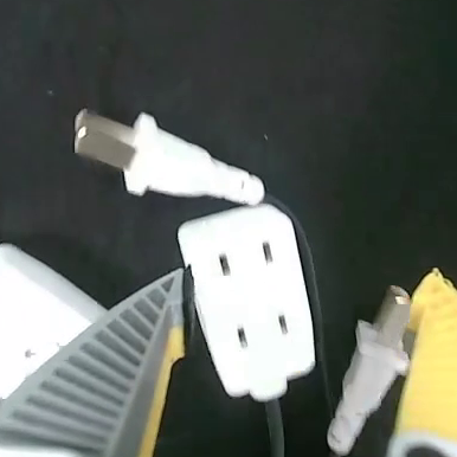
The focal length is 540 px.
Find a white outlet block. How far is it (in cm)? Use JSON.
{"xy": [248, 298], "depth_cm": 14.9}
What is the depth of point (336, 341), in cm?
17.3
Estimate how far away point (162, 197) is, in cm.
15.2
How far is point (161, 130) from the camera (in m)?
0.148
